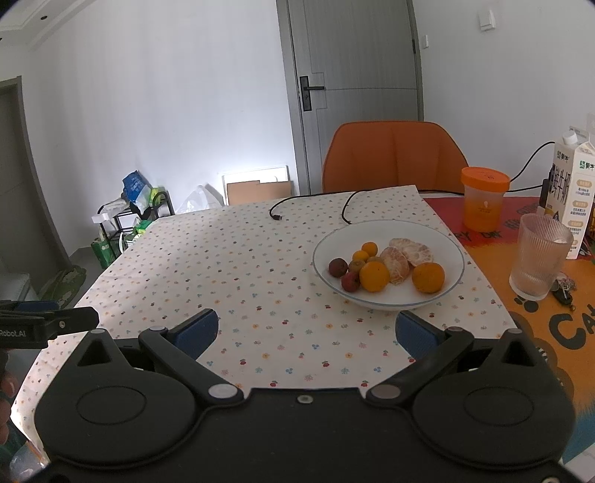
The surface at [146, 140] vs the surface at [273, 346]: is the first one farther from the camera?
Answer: yep
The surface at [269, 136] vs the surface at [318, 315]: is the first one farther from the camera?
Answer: yep
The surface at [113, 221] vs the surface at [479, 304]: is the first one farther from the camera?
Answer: yep
